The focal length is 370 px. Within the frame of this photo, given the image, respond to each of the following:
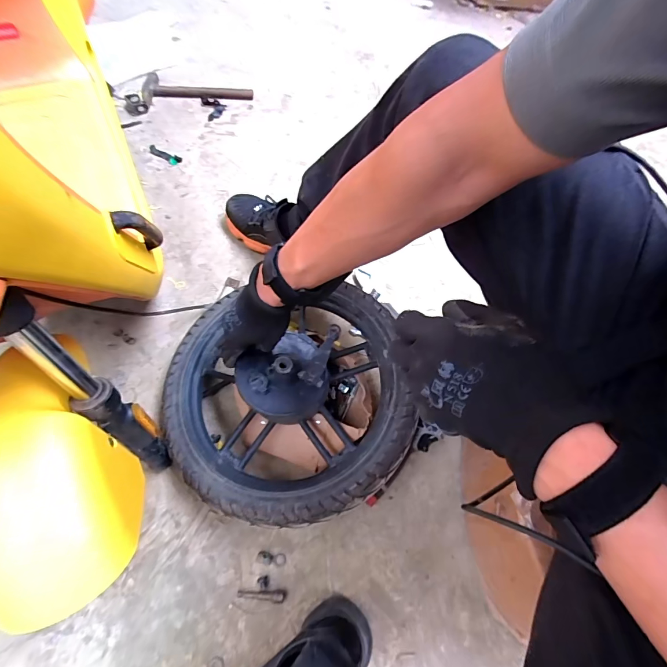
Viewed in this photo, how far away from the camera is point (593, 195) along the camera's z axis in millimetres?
311

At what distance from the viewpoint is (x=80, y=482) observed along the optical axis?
1.212 ft

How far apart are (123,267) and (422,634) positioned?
600 millimetres

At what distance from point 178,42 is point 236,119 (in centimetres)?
42.6

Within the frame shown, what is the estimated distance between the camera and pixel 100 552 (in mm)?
352

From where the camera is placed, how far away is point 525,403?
0.204m

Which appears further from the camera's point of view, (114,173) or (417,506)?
(114,173)

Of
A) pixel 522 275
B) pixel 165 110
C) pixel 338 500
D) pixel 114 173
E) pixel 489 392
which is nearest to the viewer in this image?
pixel 489 392

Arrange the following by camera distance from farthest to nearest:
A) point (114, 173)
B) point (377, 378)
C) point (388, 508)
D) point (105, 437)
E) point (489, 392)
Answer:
point (114, 173), point (377, 378), point (388, 508), point (105, 437), point (489, 392)

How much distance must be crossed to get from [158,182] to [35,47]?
27.9 centimetres

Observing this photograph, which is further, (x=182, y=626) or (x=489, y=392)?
(x=182, y=626)

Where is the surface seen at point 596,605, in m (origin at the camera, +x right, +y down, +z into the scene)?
(0.159, 0.164, 0.222)

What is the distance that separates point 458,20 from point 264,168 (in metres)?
0.930

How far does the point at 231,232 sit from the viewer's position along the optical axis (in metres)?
0.772

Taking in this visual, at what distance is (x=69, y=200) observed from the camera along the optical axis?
30.4 cm

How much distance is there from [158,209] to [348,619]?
82.0 centimetres

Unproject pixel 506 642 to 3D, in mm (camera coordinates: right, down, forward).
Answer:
(235, 420, 501)

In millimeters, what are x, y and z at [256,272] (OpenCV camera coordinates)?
(-88, -69, 420)

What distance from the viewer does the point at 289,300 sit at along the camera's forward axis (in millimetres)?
398

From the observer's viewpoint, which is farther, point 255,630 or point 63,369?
point 255,630

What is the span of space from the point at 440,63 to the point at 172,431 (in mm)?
535

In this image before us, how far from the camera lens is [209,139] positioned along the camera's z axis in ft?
2.982

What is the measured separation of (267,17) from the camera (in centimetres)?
120.3
